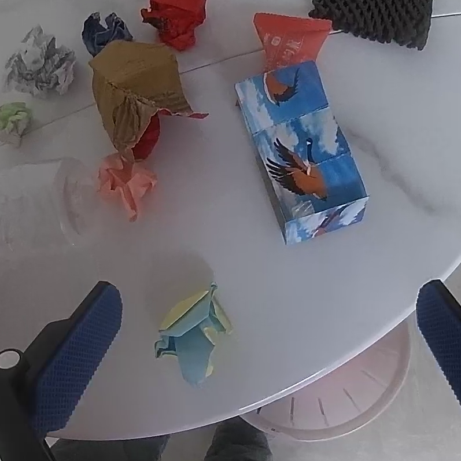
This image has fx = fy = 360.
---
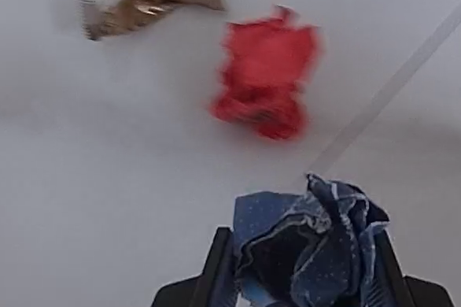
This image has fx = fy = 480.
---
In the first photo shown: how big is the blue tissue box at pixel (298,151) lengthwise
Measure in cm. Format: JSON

{"value_cm": 10.0}

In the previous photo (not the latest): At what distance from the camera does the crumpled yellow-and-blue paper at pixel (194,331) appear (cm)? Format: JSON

{"value_cm": 17.8}

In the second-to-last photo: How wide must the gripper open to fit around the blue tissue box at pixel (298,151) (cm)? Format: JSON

{"value_cm": 5.2}

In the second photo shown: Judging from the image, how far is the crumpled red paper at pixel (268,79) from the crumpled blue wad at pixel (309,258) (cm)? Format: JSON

{"value_cm": 14.4}

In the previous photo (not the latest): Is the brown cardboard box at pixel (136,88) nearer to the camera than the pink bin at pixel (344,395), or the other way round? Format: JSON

{"value": "brown cardboard box"}

